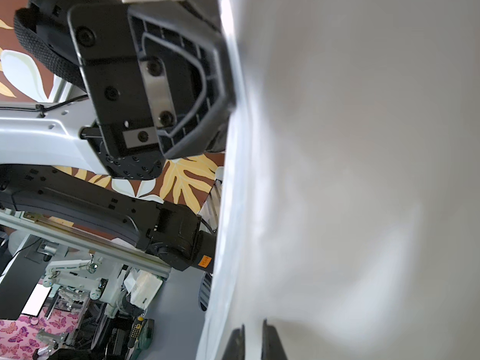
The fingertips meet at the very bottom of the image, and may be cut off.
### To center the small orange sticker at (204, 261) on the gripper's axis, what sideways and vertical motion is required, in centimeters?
Go 8.3 cm to the left and 21.5 cm down.

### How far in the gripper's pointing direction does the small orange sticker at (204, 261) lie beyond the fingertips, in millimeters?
296 mm from the fingertips.

